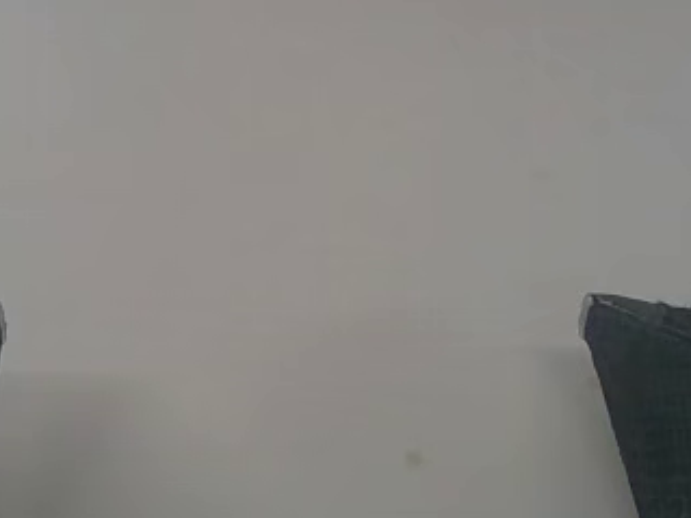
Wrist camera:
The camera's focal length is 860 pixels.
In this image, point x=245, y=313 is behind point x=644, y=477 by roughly 2.8 centimeters.
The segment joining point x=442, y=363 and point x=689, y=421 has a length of 3.6 centimeters.
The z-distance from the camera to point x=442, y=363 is 11.4 centimeters.
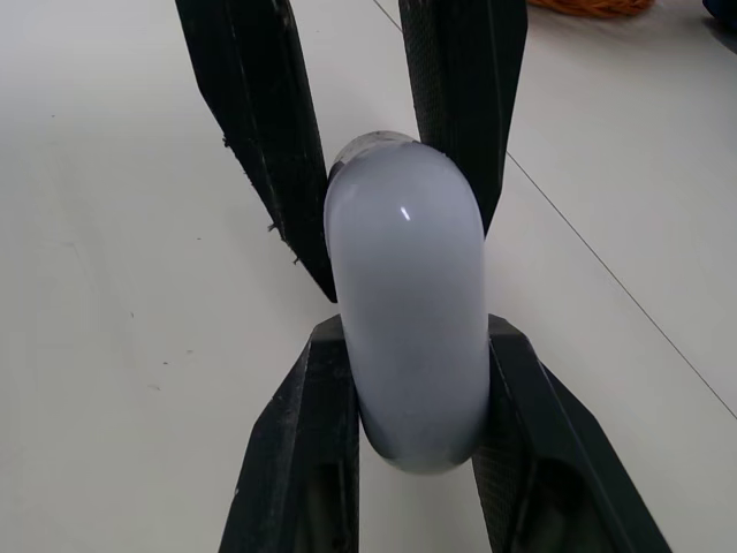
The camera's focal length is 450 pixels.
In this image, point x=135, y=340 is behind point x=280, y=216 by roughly 10.8 centimeters.
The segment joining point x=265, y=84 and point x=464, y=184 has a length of 3.4 centimeters.
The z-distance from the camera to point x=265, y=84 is 6.8 centimeters.
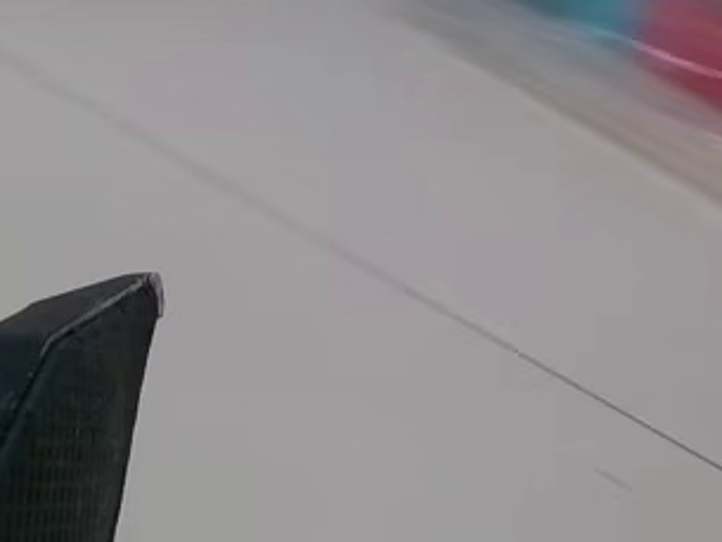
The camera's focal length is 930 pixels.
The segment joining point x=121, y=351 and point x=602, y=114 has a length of 33.9 centimeters.
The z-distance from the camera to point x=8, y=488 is 6.7 centimeters.
